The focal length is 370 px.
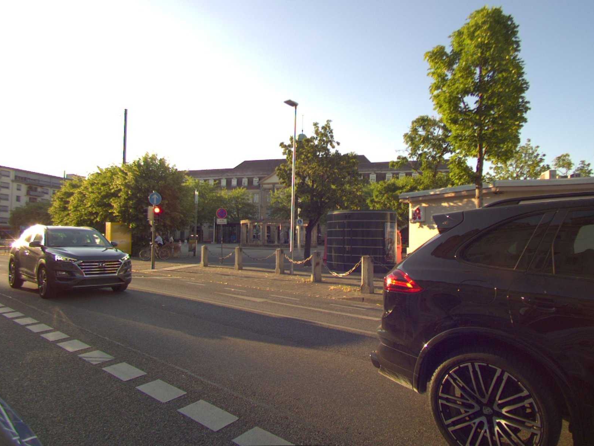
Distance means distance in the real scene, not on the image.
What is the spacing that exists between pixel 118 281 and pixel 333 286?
20.7 feet

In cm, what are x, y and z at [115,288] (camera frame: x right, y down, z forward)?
(-473, 165, 958)

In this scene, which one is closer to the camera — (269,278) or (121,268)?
(121,268)

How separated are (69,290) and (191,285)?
3.64 metres

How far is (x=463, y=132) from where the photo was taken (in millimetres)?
10201

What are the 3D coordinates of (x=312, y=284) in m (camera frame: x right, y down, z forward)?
(0.50, 2.00, 12.50)

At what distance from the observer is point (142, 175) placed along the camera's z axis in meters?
27.3

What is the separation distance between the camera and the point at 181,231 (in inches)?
1046

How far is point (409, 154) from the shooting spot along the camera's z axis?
27.0m

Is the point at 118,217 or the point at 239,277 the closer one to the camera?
the point at 239,277

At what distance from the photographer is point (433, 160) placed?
2491 cm

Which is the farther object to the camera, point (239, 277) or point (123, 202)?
point (123, 202)

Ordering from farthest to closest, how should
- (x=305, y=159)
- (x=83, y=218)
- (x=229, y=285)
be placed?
(x=83, y=218), (x=305, y=159), (x=229, y=285)

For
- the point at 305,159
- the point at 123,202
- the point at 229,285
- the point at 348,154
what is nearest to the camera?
the point at 229,285

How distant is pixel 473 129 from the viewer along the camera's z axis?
863cm

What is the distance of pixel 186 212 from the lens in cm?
2774

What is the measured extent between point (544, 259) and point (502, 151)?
25.7 feet

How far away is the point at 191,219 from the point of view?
28.3 meters

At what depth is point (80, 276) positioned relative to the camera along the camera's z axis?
8376mm

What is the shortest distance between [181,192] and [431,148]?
17991 millimetres

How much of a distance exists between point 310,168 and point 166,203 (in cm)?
1045

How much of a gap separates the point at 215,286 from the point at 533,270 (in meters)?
10.9

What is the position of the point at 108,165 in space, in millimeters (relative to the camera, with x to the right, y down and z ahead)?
(-15712, -4621, 30638)
